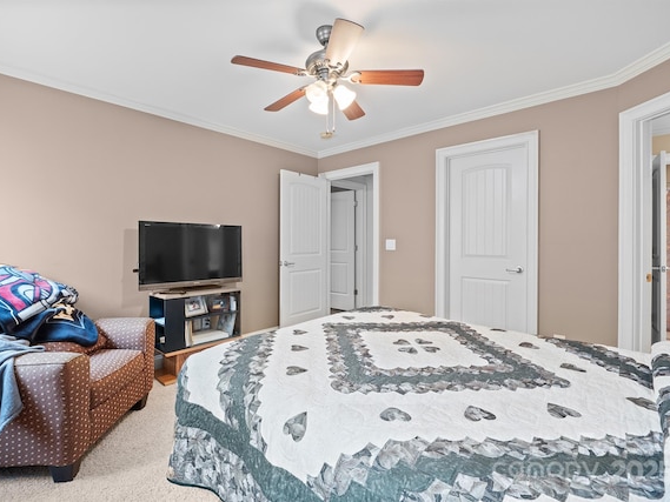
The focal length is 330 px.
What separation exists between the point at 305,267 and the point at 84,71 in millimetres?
2743

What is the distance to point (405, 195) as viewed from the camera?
12.0 feet

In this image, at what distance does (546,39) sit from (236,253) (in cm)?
294

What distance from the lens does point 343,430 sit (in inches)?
35.7

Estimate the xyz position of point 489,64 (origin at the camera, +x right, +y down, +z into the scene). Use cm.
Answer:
(106, -129, 232)

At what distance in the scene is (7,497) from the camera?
146 centimetres

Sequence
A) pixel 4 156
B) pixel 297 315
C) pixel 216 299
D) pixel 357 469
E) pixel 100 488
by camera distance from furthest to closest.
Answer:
pixel 297 315 > pixel 216 299 > pixel 4 156 > pixel 100 488 > pixel 357 469

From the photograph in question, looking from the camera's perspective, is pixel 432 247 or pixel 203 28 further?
pixel 432 247

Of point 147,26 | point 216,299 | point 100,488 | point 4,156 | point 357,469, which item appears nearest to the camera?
point 357,469

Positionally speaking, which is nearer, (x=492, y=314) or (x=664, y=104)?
(x=664, y=104)

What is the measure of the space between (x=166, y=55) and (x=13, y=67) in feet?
3.75

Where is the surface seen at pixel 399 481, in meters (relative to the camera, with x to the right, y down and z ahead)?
(0.15, 0.53, 0.76)

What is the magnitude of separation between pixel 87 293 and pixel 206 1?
2295mm

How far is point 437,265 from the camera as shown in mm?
3404

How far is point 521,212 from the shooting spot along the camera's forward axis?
3.00m

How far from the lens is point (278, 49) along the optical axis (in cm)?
207

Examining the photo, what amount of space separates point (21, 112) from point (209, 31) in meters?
1.62

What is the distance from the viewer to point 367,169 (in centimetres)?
395

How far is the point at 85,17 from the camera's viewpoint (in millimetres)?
1772

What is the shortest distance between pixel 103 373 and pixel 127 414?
55 centimetres

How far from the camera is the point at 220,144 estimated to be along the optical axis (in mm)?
3473

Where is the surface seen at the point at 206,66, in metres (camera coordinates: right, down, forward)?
(-0.89, -1.28, 2.28)

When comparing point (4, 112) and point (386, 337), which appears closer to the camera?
point (386, 337)
